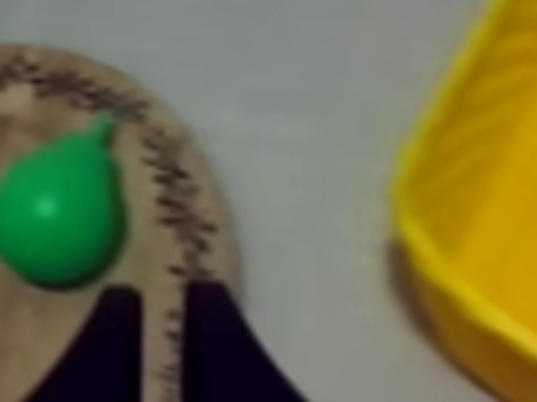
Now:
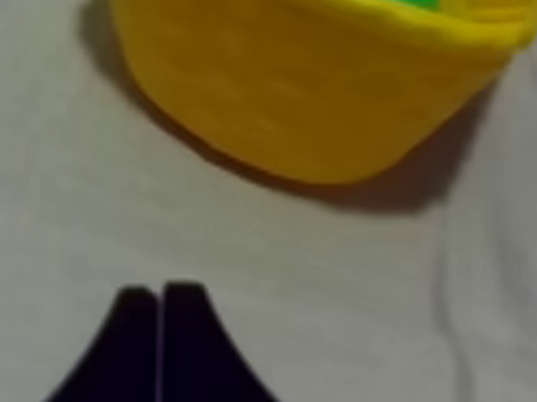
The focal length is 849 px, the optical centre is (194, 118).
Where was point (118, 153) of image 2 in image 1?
out of view
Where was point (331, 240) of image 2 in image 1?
out of view
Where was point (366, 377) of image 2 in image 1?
out of view
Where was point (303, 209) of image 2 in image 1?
out of view
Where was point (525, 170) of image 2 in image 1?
out of view
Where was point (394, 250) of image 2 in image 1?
out of view
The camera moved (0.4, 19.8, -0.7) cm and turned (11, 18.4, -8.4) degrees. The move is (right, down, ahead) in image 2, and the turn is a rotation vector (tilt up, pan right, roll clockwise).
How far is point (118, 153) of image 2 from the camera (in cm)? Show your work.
Match in image 1: out of view, so can't triangulate
Depth ≈ 34.3 cm
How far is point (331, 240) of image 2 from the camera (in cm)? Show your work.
Match in image 1: out of view, so can't triangulate
Depth ≈ 33.4 cm
